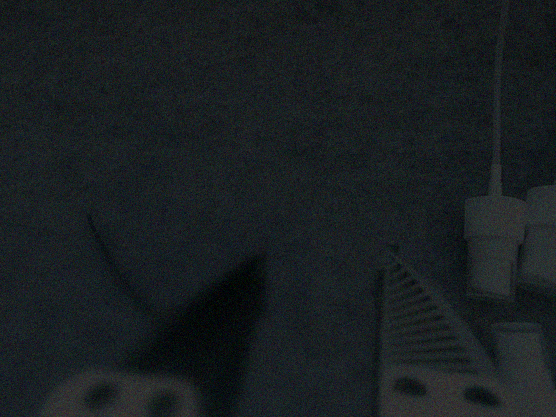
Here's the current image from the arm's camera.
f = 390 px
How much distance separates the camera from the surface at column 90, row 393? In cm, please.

The surface at column 90, row 393 lies at roughly 7.4 cm from the camera.

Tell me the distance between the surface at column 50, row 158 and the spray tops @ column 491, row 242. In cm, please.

The Euclidean distance from the surface at column 50, row 158 to the spray tops @ column 491, row 242 measures 22.4 cm.

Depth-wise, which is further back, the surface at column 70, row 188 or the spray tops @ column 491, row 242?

Between the spray tops @ column 491, row 242 and the surface at column 70, row 188, the one that lies farther from the camera is the surface at column 70, row 188.

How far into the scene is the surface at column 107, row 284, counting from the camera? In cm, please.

In camera coordinates, the surface at column 107, row 284 has a depth of 19.0 cm.

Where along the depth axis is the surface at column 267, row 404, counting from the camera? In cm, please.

From the lens, the surface at column 267, row 404 is about 16.3 cm away.

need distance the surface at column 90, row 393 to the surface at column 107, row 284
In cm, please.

The segment joining the surface at column 90, row 393 and the surface at column 107, row 284 has a length of 12.5 cm.

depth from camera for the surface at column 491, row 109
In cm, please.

The estimated depth of the surface at column 491, row 109 from the camera is 19.2 cm.

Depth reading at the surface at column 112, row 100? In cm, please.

The surface at column 112, row 100 lies at roughly 22.6 cm from the camera.

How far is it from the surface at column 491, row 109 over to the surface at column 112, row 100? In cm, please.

Measured point to point, the surface at column 491, row 109 and the surface at column 112, row 100 are 20.2 cm apart.

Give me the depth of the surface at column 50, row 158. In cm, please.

From the lens, the surface at column 50, row 158 is about 21.9 cm away.

